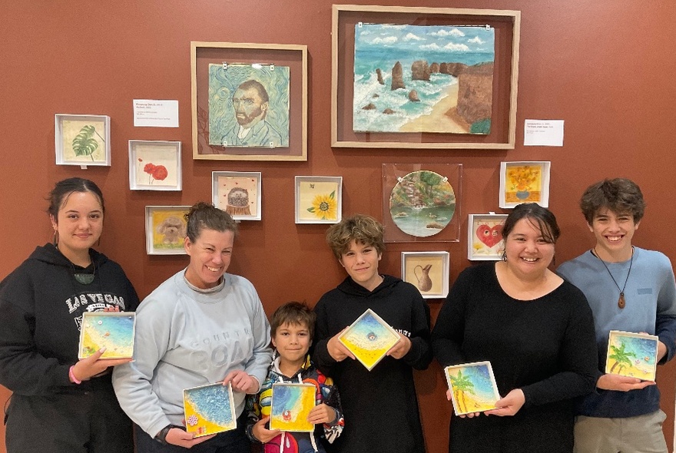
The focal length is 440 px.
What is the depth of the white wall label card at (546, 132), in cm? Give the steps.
Edges: (524, 132), (563, 132)
True size ≈ 23.5 cm
Size in the image = 563 - 524 = 39 px
Depth = focal length · true size / size in the image = 440 · 23.5 / 39 = 265.1 cm
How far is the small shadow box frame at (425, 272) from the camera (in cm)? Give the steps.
Edges: (401, 275), (449, 275)
True size ≈ 28.0 cm
Size in the image = 449 - 401 = 48 px
Depth = focal length · true size / size in the image = 440 · 28.0 / 48 = 256.7 cm
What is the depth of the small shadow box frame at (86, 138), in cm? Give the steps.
Edges: (54, 141), (110, 141)
True size ≈ 29.6 cm
Size in the image = 110 - 54 = 56 px
Depth = focal length · true size / size in the image = 440 · 29.6 / 56 = 232.6 cm
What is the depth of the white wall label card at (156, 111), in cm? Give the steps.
Edges: (133, 113), (178, 114)
True size ≈ 24.8 cm
Size in the image = √((178 - 133)² + (114 - 113)²) = 45 px
Depth = focal length · true size / size in the image = 440 · 24.8 / 45 = 242.5 cm
